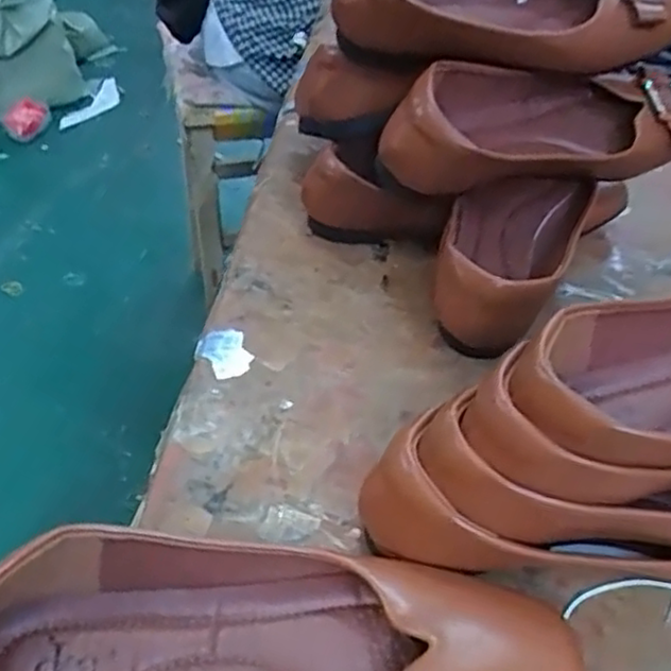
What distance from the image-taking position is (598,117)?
508 millimetres

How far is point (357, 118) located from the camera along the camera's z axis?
1.716 feet

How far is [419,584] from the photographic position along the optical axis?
307mm

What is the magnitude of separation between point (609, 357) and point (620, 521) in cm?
7.4

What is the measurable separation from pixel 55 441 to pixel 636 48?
1.14m

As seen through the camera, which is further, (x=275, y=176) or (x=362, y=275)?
(x=275, y=176)

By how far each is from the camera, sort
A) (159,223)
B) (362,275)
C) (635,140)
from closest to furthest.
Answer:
1. (635,140)
2. (362,275)
3. (159,223)

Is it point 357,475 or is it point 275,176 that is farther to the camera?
point 275,176

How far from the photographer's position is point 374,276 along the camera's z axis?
1.707ft

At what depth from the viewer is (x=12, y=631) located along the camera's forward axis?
0.31m

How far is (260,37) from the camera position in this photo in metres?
1.07

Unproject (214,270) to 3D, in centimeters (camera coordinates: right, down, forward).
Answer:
(-22.1, -12.0, 138.4)

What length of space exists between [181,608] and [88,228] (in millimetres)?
1645

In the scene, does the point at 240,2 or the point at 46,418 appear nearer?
the point at 240,2

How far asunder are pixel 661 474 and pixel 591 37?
0.29 m

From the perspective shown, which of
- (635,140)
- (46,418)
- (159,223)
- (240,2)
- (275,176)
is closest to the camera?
(635,140)

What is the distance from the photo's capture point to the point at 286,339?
46.8cm

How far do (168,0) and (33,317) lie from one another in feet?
2.41

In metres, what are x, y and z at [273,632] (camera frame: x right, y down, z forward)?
(-0.026, 0.124, 0.318)

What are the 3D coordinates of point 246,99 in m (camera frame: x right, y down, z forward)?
(-0.137, -0.366, 1.162)

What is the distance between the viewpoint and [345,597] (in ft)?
1.07

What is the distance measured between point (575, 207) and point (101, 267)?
1.39m

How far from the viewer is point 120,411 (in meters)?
1.36
